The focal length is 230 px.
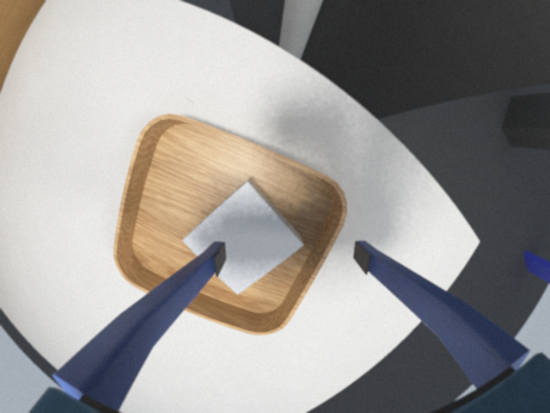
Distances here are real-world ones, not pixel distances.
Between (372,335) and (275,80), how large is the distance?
0.30m

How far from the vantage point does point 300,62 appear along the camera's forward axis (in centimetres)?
16.7

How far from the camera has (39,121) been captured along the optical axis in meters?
0.16

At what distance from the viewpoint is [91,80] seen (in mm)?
157

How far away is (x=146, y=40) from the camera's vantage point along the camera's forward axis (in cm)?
15.3

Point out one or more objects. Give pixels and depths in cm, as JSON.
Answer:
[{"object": "tray", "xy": [194, 186], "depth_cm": 18.5}, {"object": "box", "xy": [246, 236], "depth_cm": 17.1}]

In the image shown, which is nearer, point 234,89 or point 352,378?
point 234,89

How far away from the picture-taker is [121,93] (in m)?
0.16

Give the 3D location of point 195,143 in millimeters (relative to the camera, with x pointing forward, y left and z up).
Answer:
(177, 67, 53)

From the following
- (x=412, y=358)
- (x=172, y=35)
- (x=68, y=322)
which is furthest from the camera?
(x=412, y=358)

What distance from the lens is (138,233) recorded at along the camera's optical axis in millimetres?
192

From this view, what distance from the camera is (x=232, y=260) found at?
0.574ft

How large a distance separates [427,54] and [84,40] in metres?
0.64

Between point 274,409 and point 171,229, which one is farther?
point 274,409

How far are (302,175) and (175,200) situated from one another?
112 mm

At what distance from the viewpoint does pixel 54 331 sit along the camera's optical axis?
233 millimetres

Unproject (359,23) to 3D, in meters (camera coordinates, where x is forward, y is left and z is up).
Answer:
(0.418, -0.218, 0.470)

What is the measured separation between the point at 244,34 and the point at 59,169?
0.818 ft
